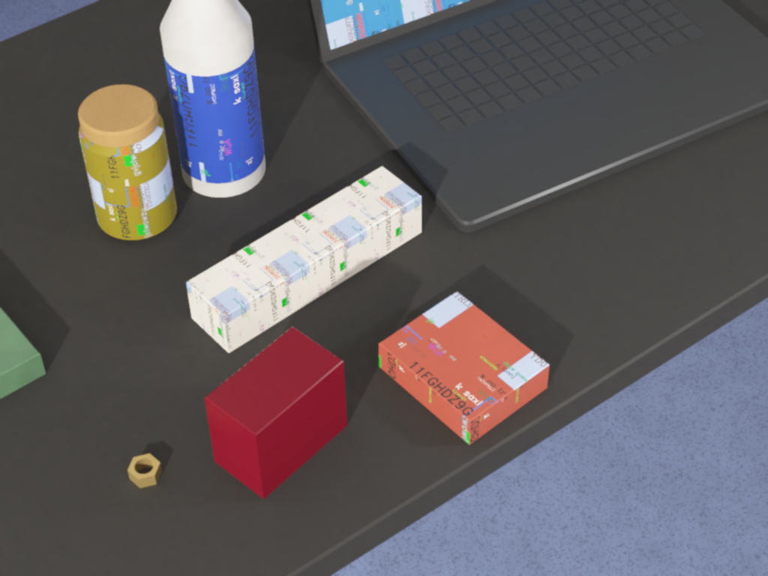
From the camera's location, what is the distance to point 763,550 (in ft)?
6.644

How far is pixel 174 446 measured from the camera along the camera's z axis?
1036 millimetres

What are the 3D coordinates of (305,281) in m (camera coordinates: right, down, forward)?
(-0.058, -0.005, 1.107)

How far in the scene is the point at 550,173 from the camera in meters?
1.202

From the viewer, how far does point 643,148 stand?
4.004 feet

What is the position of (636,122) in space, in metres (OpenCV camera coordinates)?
(0.208, -0.137, 1.243)

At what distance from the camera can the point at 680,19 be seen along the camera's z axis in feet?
4.381

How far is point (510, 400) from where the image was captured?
3.403ft

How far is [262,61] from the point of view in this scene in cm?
132.5

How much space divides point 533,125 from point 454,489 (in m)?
0.352

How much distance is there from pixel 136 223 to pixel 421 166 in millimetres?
231

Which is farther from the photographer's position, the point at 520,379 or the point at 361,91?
the point at 361,91

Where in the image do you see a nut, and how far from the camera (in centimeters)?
[142, 464], 102.1 centimeters

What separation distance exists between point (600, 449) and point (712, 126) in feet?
3.194

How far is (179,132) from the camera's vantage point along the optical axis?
1.175 metres

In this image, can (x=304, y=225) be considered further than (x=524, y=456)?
No

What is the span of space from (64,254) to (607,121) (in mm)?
453
